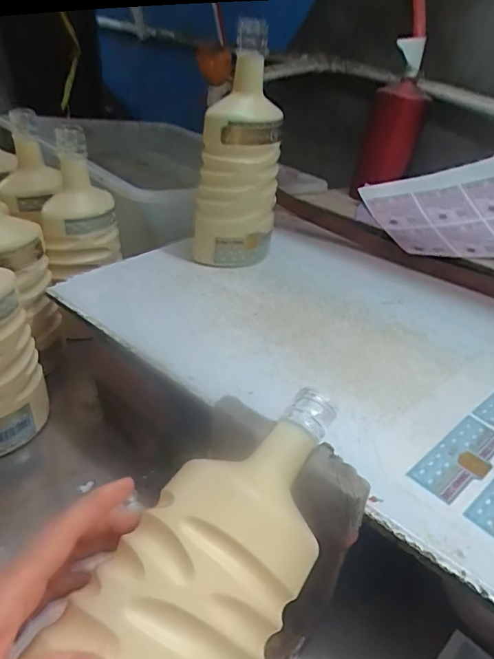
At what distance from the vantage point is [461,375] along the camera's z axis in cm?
45.0

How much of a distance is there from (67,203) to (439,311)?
0.422 meters

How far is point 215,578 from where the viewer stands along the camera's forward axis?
0.248 metres

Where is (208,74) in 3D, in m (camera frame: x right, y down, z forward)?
(-0.057, -0.380, 0.731)

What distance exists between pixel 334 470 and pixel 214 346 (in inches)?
7.40

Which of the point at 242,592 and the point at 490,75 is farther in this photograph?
the point at 490,75

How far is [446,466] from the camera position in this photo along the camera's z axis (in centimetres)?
35.5

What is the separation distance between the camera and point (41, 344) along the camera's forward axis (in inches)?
22.05

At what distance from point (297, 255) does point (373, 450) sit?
328mm

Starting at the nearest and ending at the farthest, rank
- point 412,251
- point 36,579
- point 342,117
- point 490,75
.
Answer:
point 36,579 → point 412,251 → point 490,75 → point 342,117

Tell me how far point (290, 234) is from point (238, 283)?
0.153m

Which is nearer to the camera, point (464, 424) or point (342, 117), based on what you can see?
point (464, 424)

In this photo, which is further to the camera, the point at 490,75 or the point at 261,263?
the point at 490,75

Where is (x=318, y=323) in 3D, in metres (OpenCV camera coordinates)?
(0.074, -0.006, 0.506)

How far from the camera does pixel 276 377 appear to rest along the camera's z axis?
0.428 m

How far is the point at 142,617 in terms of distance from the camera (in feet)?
0.770

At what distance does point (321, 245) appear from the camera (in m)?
0.662

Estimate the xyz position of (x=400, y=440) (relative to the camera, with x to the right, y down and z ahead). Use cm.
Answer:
(11.8, 8.5, 37.5)

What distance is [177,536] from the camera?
0.866 ft

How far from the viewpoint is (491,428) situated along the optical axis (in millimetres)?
392

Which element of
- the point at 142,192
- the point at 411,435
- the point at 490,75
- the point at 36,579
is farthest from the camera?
the point at 490,75

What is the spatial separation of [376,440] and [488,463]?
0.082 meters

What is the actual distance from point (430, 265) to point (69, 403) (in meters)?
0.464
